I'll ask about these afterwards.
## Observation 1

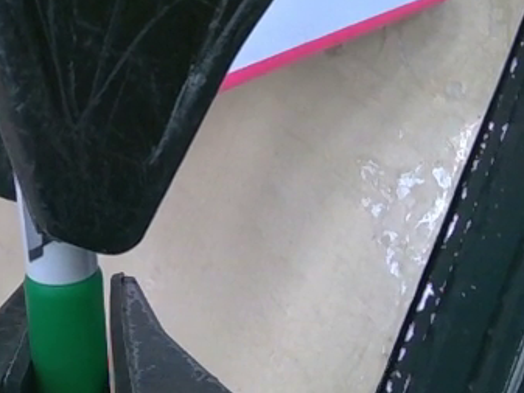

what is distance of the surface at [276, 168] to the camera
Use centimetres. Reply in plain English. Maybe 44 centimeters.
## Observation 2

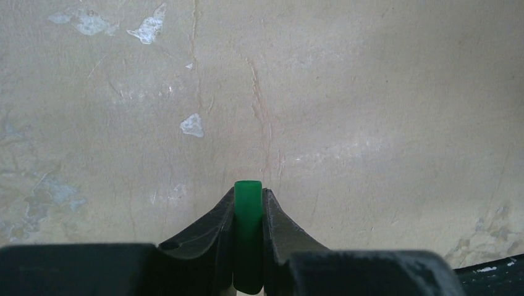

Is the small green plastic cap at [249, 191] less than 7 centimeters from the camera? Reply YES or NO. NO
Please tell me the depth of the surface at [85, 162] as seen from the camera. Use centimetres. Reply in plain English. Around 19 centimeters.
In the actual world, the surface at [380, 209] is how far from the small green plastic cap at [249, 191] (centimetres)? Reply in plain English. 17 centimeters or so.
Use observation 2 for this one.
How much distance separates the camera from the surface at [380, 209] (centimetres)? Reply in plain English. That's 23 centimeters.
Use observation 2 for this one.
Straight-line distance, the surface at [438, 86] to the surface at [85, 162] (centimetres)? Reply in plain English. roughly 27 centimeters
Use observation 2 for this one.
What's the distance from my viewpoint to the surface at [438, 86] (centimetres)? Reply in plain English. It's about 20 centimeters away.
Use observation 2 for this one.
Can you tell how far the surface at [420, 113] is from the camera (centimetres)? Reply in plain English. Estimated at 21 centimeters.
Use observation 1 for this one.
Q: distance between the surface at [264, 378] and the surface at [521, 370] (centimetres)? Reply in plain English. Somewhere around 15 centimeters.
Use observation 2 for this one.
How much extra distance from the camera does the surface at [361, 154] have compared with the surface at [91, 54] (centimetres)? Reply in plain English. Depth difference is 4 centimeters.
